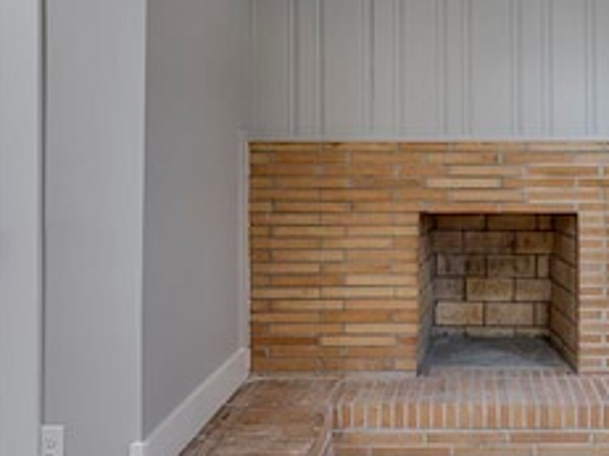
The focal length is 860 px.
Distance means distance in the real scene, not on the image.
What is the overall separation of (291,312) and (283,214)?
0.44m

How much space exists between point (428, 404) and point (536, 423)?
439 mm

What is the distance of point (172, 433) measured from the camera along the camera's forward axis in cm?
300

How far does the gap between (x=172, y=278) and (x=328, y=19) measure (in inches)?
59.1

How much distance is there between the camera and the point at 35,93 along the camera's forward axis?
2.69 m

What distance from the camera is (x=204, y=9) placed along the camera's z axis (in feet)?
10.6

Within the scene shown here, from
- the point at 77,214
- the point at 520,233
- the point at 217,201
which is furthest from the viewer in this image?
the point at 520,233

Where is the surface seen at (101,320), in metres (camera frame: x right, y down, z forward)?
(-0.57, 0.27, 2.73)

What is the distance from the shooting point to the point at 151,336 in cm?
282

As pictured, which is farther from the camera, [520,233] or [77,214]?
[520,233]

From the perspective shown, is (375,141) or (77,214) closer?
(77,214)

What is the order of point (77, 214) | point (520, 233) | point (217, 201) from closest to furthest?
1. point (77, 214)
2. point (217, 201)
3. point (520, 233)

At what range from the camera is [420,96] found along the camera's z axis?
383 cm

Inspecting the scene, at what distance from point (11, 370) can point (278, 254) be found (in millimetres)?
1445

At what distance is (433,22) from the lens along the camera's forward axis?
378cm

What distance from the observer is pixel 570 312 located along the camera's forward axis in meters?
3.82

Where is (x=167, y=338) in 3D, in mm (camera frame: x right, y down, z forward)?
(-424, 355, 2978)

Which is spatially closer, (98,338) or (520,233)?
(98,338)

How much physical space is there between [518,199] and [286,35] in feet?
4.20

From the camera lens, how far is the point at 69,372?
2758 mm

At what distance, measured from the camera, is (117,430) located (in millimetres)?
2738

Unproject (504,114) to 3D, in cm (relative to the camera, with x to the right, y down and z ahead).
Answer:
(90, -51, 375)

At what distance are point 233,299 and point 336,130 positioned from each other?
2.83 ft
